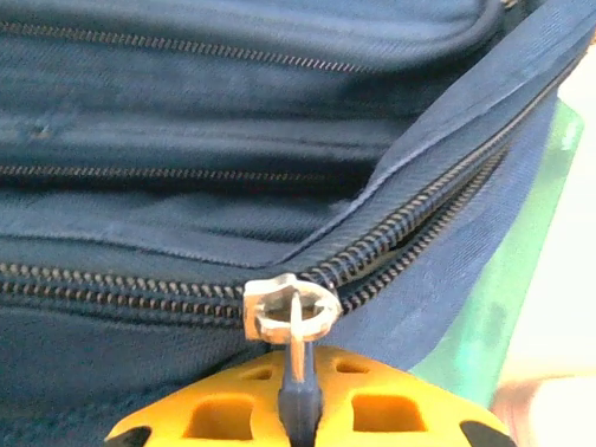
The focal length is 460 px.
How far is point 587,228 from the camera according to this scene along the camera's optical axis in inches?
11.15

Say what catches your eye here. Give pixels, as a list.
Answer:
- student bag (161,97)

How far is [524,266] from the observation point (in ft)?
0.844

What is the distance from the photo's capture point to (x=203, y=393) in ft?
0.244

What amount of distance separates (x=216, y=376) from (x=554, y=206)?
25.9cm

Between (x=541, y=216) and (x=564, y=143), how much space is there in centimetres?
6.1

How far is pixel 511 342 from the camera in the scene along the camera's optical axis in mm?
241

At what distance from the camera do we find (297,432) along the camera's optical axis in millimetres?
66

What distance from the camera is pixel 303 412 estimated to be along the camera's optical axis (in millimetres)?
65

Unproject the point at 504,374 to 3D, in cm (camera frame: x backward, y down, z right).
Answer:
(-23.3, 7.5, 10.3)

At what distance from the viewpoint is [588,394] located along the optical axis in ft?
0.720

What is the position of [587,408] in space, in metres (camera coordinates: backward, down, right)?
(-0.213, 0.084, 0.132)

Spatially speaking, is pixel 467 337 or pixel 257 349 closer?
pixel 257 349

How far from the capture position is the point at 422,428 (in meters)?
0.065

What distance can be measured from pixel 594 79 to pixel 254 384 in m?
0.369

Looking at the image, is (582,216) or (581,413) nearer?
(581,413)

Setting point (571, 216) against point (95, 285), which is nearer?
point (95, 285)
